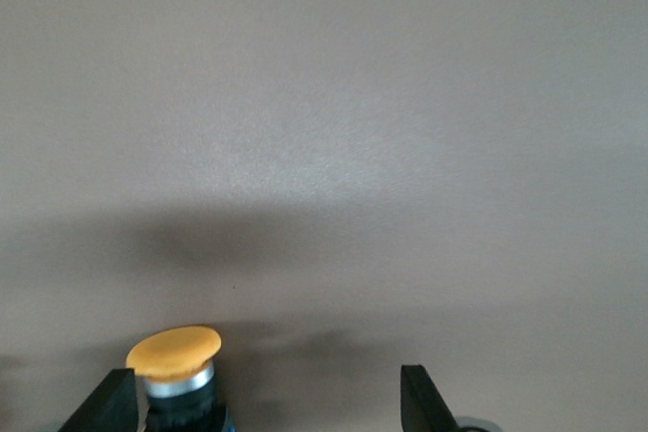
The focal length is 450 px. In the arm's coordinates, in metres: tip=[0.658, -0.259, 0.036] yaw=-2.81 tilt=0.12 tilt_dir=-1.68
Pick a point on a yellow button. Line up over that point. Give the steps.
Yellow button: at (180, 377)
Where the gripper would land: (269, 336)
Offset right in the picture ≈ -0.036 m
Offset up in the picture ≈ -0.010 m
Picture right, in the arm's axes = (cos(yaw), sin(yaw)) = (cos(-2.81), sin(-2.81)) = (-0.946, -0.326)
Picture up, in the arm's axes = (-sin(yaw), cos(yaw)) = (0.326, -0.946)
Move = offset right × picture right + offset up × picture up = -0.036 × (-0.946, -0.326) + (-0.010) × (0.326, -0.946) = (0.031, 0.021) m
Goal = tip + move = (0.658, -0.259) + (0.031, 0.021) = (0.689, -0.238) m
Distance to move = √(0.031² + 0.021²) = 0.037 m
Lined up already (within 0.02 m)? 0.037 ≥ 0.02, so no
